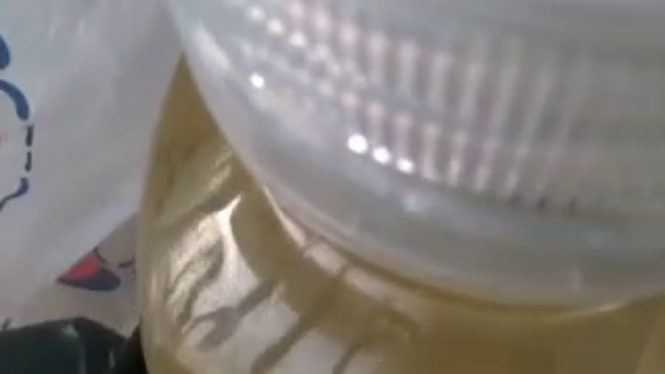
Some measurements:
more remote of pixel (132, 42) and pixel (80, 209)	pixel (80, 209)
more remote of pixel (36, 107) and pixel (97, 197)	pixel (97, 197)
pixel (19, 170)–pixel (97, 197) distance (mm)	23
